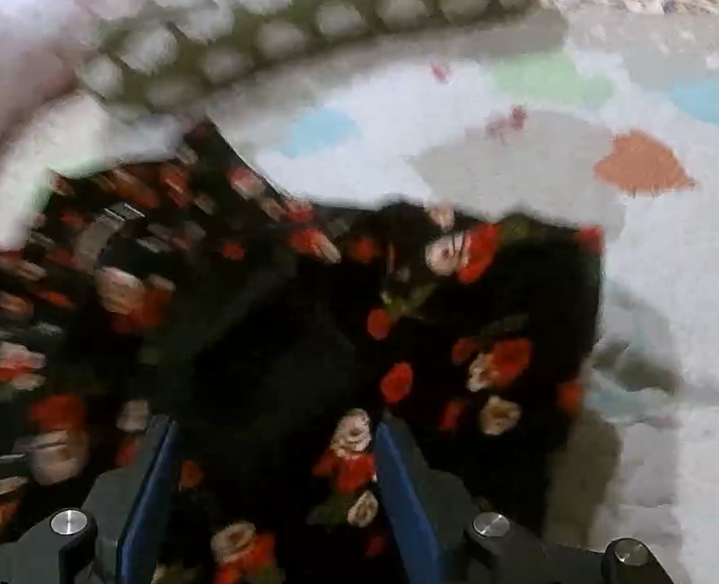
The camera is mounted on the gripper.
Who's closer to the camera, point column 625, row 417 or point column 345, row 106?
Point column 625, row 417

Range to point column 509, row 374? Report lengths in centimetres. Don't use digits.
Thirteen centimetres

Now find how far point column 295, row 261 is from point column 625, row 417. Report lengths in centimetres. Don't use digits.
Fourteen centimetres

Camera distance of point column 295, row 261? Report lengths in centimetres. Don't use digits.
Twenty centimetres

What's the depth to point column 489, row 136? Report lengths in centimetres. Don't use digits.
Twenty-eight centimetres

